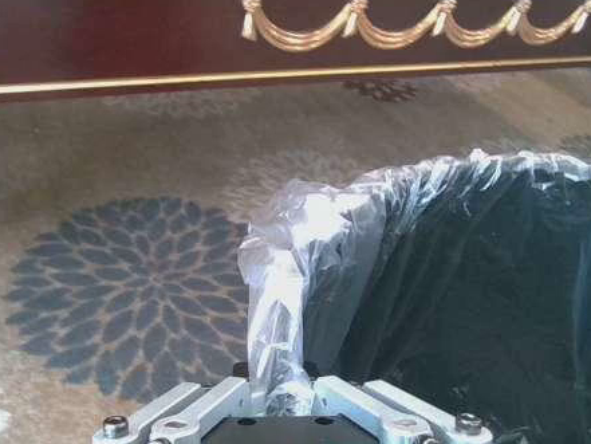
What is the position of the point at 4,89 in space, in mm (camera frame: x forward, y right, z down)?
(412, -235, -108)

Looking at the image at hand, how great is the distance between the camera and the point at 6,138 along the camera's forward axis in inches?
35.59

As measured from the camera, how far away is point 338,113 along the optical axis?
1218 millimetres

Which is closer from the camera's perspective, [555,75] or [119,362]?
[119,362]

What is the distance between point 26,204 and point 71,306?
0.230 meters

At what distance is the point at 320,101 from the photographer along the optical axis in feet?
4.112

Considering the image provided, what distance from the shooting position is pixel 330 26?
1.717 feet

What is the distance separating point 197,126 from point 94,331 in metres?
0.547

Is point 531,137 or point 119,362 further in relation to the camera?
point 531,137

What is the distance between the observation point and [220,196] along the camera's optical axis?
0.893 meters

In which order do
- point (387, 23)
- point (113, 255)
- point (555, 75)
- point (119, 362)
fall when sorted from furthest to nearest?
point (555, 75), point (113, 255), point (119, 362), point (387, 23)

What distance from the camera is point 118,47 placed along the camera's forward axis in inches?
17.21

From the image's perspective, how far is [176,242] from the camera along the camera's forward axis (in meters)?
0.781

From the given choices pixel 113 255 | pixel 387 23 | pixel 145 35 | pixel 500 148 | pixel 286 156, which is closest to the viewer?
pixel 145 35

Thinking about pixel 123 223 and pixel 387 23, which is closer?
pixel 387 23

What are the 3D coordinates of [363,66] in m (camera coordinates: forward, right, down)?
(0.577, 0.071, -0.164)

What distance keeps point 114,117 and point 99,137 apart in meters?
0.083

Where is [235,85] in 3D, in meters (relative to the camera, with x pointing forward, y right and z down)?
(0.518, -0.059, -0.132)

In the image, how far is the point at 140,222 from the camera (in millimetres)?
800

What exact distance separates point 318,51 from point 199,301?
0.354 metres

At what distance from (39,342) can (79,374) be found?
7.0 cm

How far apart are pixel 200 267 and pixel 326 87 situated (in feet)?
2.366

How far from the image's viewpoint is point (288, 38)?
50.9cm
